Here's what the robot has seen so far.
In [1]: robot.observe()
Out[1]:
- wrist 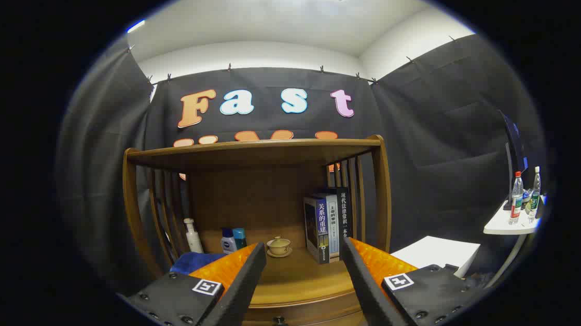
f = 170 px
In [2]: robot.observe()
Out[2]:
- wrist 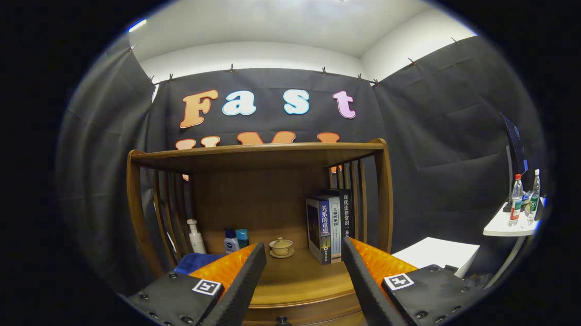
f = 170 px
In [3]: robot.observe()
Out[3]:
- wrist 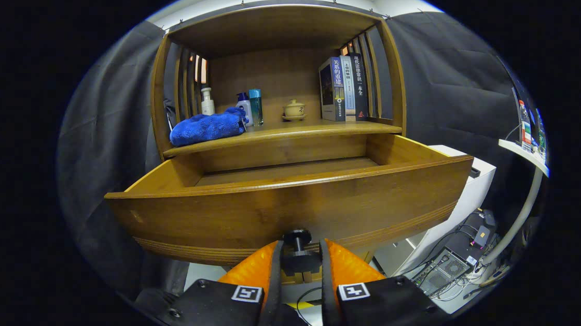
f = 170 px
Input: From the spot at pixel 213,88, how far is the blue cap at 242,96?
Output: 7 in
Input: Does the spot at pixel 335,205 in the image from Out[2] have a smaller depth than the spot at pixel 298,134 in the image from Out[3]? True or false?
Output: False
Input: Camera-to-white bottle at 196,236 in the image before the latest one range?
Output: 18 in
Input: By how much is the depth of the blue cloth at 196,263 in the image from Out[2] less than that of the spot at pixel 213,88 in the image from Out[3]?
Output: 9 in
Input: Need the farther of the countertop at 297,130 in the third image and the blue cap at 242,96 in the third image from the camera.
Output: The blue cap
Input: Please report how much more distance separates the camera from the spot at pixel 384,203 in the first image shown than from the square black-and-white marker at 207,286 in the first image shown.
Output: 10 in
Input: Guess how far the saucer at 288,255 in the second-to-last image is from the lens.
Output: 21 in
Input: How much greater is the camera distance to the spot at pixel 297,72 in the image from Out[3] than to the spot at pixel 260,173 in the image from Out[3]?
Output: 7 in
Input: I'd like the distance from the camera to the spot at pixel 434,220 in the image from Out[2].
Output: 31 in
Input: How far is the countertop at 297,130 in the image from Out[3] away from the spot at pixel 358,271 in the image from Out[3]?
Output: 12 in
